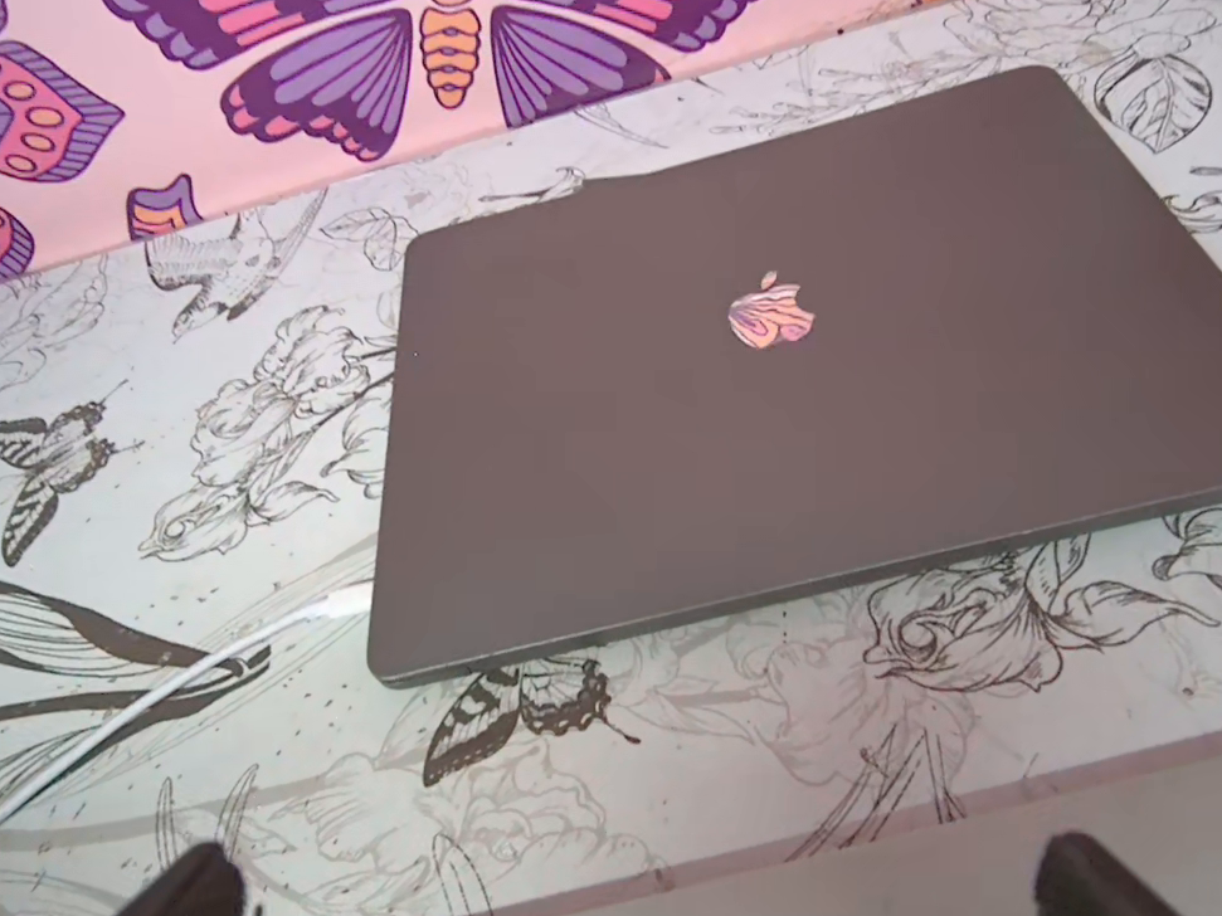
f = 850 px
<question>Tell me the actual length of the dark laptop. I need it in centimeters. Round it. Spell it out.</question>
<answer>Thirty centimetres.</answer>
